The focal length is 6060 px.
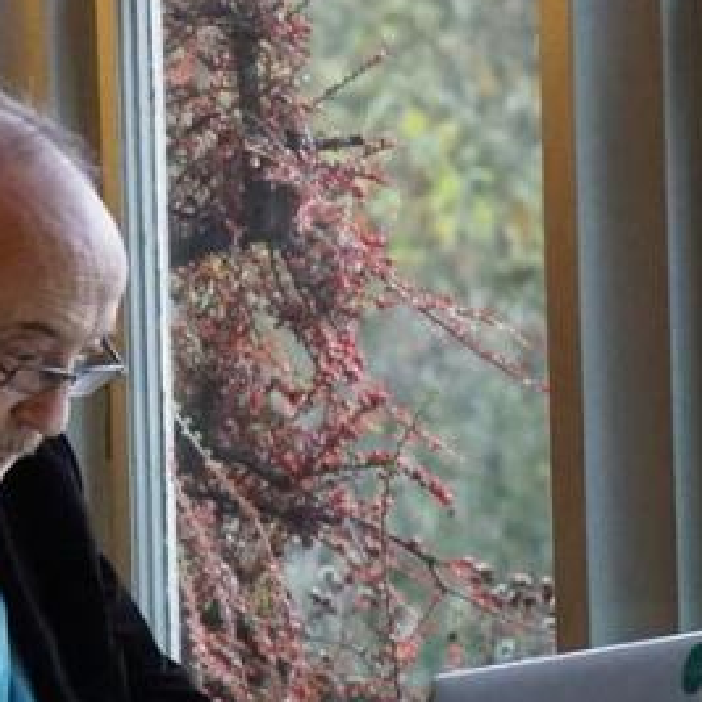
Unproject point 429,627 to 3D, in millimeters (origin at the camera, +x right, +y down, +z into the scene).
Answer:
(91, 320, 7022)

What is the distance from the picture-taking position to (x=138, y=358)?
7.56m

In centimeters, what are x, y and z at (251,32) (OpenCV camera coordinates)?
(-12, -38, 733)

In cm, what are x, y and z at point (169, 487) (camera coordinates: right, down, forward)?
(-23, 17, 756)

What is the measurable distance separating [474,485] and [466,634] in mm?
175

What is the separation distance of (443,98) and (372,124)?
154mm

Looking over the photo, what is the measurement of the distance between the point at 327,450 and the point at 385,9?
545 mm

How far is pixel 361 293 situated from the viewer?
7130 mm

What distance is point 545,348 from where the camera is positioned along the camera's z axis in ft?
22.3

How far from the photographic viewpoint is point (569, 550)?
6.64 metres

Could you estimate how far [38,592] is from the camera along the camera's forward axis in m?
5.37

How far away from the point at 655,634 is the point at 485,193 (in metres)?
0.61

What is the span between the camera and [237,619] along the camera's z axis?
7.42 m

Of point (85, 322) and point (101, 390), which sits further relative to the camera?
point (101, 390)

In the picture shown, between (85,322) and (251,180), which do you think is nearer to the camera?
(85,322)

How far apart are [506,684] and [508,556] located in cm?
272

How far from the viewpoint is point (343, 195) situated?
7.16 m

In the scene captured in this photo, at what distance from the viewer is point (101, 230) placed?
5153mm

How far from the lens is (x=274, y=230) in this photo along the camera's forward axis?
24.0 feet

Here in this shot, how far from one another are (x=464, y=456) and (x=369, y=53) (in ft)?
1.62

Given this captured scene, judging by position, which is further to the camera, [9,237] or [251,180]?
[251,180]
